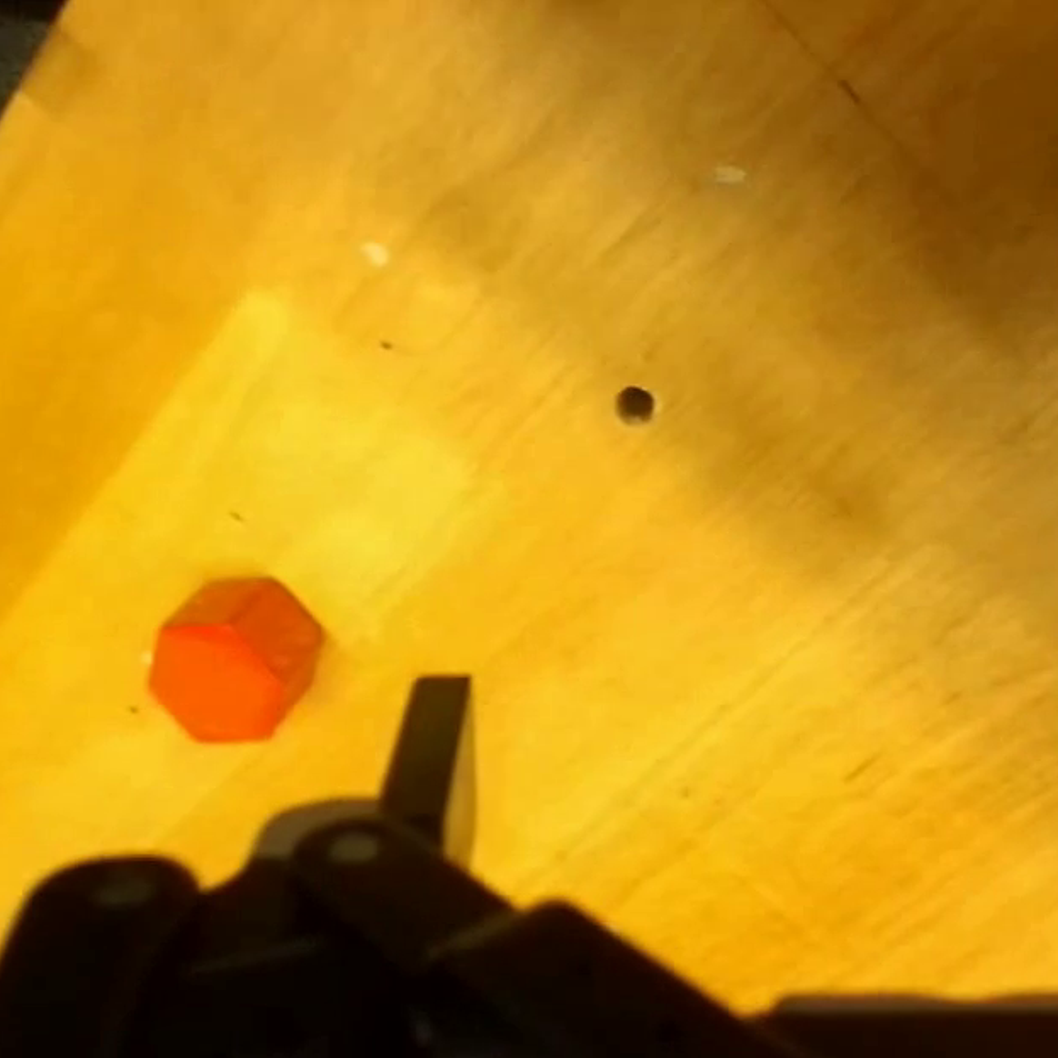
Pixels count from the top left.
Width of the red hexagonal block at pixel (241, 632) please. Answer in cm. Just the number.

4

